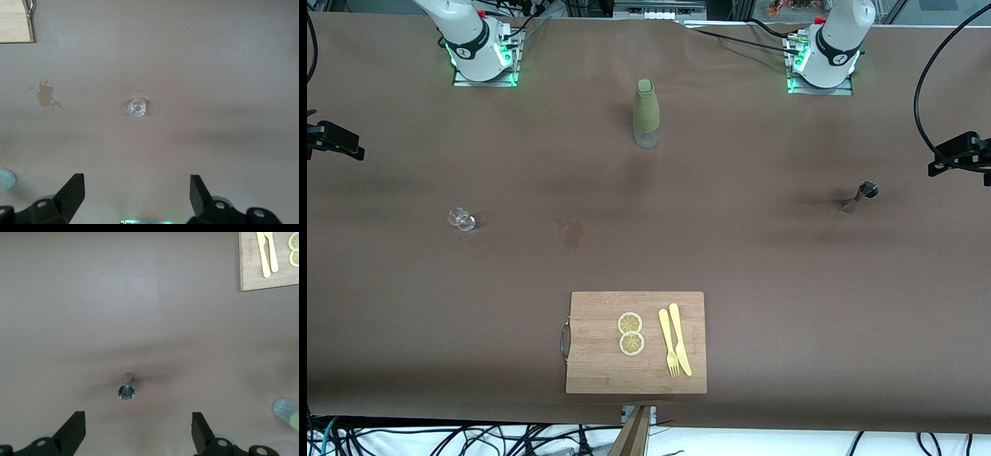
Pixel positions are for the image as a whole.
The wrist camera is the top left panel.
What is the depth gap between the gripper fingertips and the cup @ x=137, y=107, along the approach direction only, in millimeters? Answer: 402 mm
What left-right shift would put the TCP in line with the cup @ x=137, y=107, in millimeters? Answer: left 26 mm
